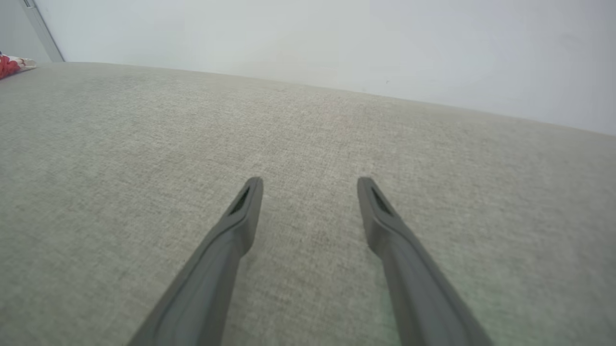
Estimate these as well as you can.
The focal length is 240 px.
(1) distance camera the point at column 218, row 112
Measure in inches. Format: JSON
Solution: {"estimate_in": 7.6}
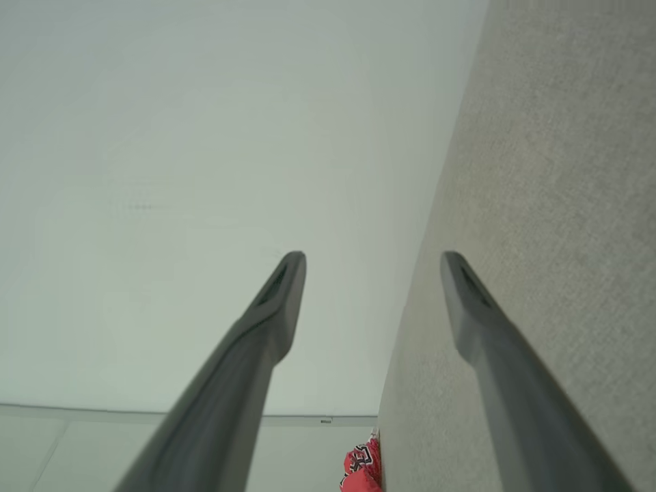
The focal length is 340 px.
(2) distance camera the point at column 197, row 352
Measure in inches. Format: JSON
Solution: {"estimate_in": 37.0}
